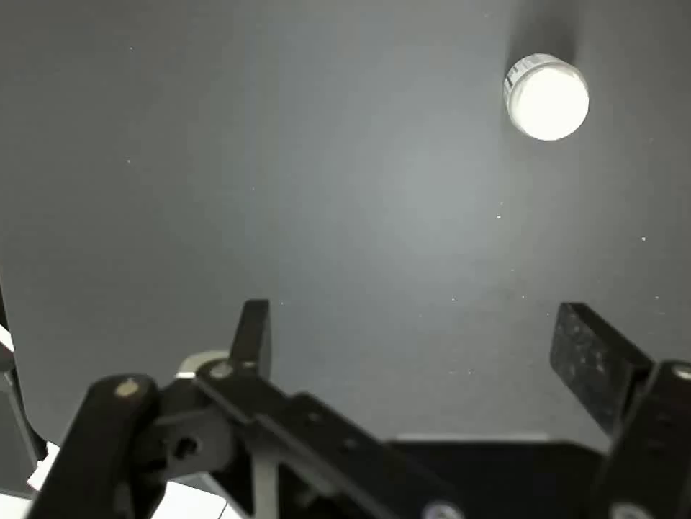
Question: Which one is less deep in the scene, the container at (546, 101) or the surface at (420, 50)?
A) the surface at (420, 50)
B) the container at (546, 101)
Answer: B) the container at (546, 101)

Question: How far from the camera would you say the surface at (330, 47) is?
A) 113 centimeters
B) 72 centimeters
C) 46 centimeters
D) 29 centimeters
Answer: C) 46 centimeters

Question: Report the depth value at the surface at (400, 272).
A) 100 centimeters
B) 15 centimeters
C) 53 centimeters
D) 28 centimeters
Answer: C) 53 centimeters

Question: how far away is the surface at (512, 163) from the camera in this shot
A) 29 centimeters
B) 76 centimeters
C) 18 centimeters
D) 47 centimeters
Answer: D) 47 centimeters

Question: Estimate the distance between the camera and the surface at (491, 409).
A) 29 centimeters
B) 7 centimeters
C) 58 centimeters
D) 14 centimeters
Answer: C) 58 centimeters

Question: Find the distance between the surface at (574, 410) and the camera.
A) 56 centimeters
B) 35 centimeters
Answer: A) 56 centimeters

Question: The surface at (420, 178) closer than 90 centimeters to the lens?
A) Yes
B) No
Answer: A) Yes

